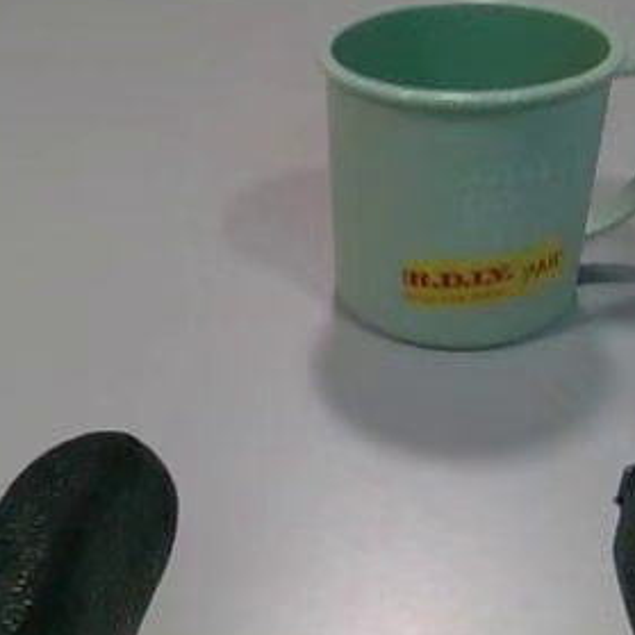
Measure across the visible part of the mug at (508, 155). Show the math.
Real span: about 10.5 cm
Opposite edges: (508, 3), (508, 344)
Apparent span = 344 - 3 = 341 px
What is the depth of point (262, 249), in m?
0.339
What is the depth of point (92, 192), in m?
0.379
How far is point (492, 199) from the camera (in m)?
0.250
